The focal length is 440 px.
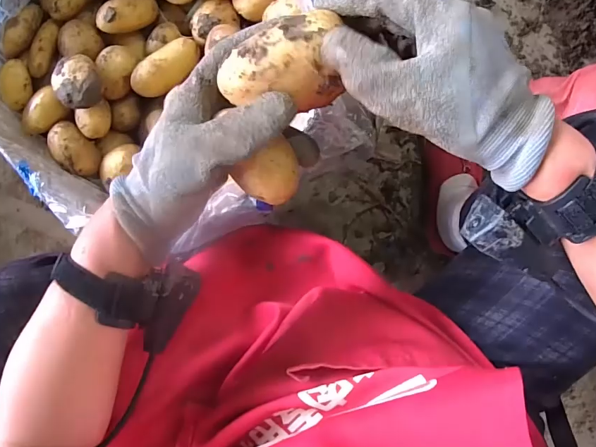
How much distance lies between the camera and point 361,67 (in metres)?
0.206

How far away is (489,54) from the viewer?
19.4 cm

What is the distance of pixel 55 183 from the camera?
17.74 inches

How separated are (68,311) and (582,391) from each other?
39.71 inches

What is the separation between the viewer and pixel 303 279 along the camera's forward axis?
1.611 ft

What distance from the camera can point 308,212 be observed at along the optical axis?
0.709 m

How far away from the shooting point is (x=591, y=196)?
0.199 meters

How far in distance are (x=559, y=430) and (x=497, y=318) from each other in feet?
0.540

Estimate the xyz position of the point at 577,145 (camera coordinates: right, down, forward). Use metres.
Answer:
(0.150, -0.047, 0.198)

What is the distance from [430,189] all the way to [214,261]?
1.328 ft

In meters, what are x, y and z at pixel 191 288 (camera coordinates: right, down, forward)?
(-0.081, 0.047, 0.319)

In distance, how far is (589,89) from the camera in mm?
539

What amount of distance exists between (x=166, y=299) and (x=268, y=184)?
0.120 m

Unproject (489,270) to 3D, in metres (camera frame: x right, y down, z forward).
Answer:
(0.177, 0.042, 0.375)

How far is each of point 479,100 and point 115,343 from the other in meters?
0.278

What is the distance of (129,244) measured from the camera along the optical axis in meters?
0.267

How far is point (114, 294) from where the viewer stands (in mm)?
266
